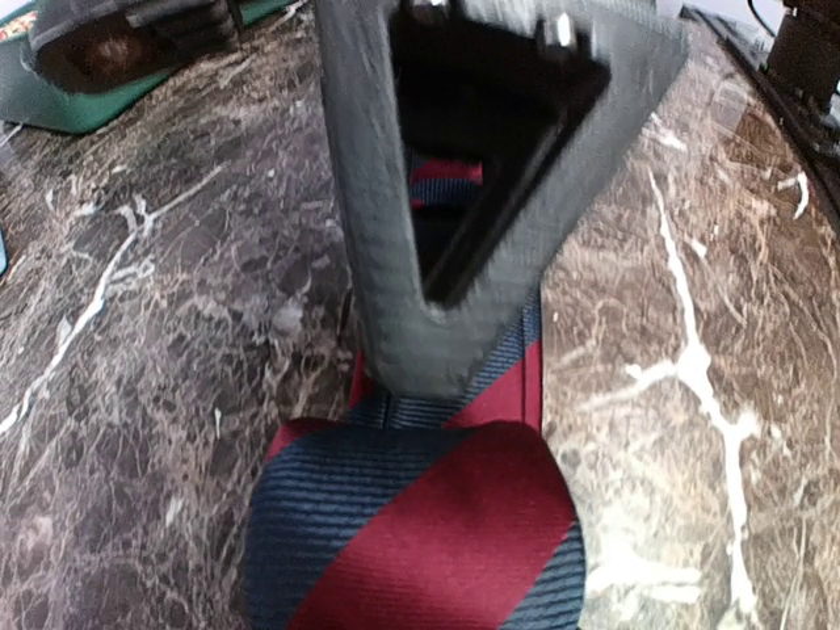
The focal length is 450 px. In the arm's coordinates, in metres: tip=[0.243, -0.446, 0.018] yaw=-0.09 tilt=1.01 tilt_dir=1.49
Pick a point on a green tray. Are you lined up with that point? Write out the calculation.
Green tray: at (68, 118)
Where the gripper would land if lowered straight down: (420, 557)
Error right in the image ~ -0.216 m
Error up in the image ~ 0.214 m
Image right, in the arm's axes = (cos(yaw), sin(yaw)) = (cos(-0.09), sin(-0.09)) = (0.996, -0.090)
Image up, in the arm's axes = (-sin(yaw), cos(yaw)) = (0.090, 0.996)
Move = error right * image right + error up * image up = -0.216 * (0.996, -0.090) + 0.214 * (0.090, 0.996) = (-0.196, 0.233) m
New position = tip + move = (0.243, -0.446) + (-0.196, 0.233) = (0.047, -0.213) m
Length of the move = sqrt((-0.196)**2 + 0.233**2) = 0.304 m
Lined up (within 0.02 m)? 0.304 >= 0.02, so no
